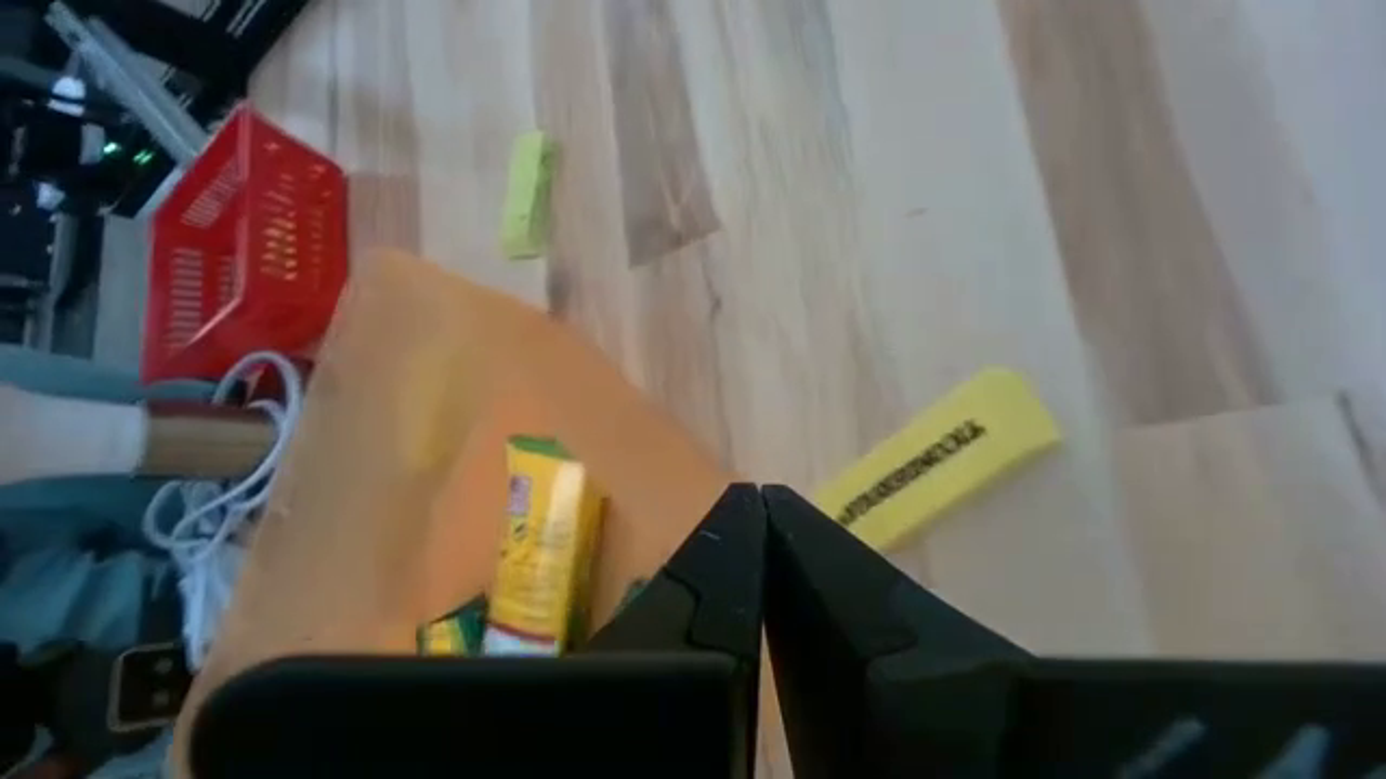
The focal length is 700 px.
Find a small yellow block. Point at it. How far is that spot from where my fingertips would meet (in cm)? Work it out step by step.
Where the fingertips would meet: pixel (761, 511), depth ≈ 10.9 cm
Small yellow block: pixel (531, 154), depth ≈ 28.6 cm
Forward = object depth − fingertip depth = 28.6 − 10.9 = 17.7 cm
Right of the fingertips ≈ -7.7 cm
Down from the fingertips ≈ -11.5 cm
Straight-line distance = √(forward² + right² + down²) = √(17.7² + (-7.7)² + (-11.5)²) = 22.5 cm
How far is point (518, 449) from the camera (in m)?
0.245
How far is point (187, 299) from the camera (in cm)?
41.6
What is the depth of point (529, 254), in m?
0.285
